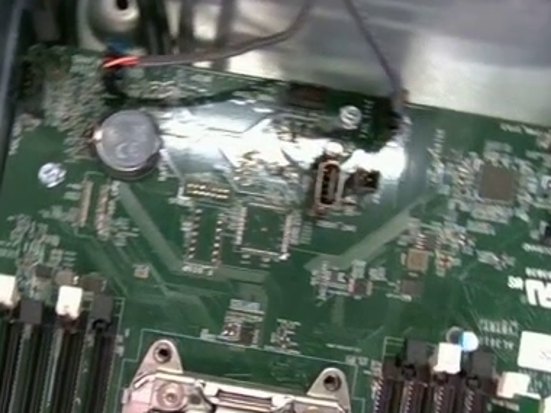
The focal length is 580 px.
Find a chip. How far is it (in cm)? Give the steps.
Location: (498, 181)
Endpoints: (478, 180), (516, 187)
Apparent span = √((516 − 478)² + (187 − 180)²) = 39 px
Actual span ≈ 1.3 cm
Depth = focal length × actual span ÷ apparent span = 580 × 1.3 ÷ 39 = 19.3 cm
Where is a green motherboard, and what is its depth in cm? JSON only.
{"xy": [456, 261], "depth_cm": 18.9}
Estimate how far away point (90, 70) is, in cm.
19.1
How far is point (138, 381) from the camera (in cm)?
18.4
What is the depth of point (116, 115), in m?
0.186
